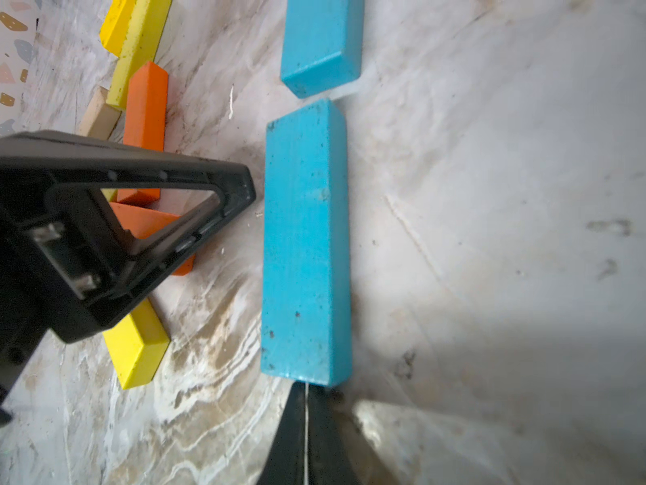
How wide do my fingers need to spread to hold the teal block at 307,288? Answer: 3.0 cm.
What's your best estimate of how long the teal block at 307,288 is? Answer: 8.6 cm.
Find the depth of the teal block at 307,288. Answer: 8.7 cm.
Need depth of the yellow plank at 134,59 from the camera. Answer: 20.3 cm.
